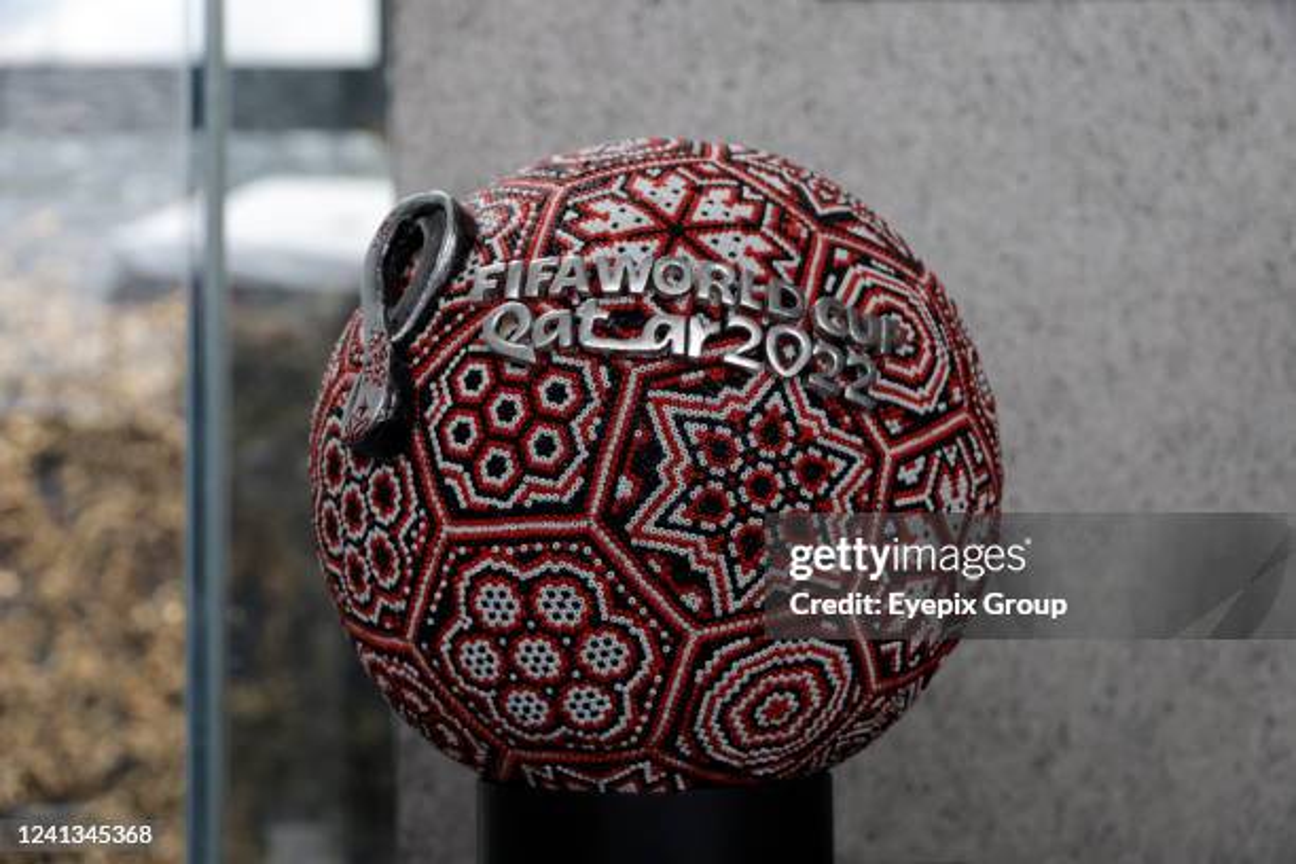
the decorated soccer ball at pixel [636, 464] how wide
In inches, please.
9 in

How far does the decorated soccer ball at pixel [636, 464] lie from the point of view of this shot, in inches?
28 in

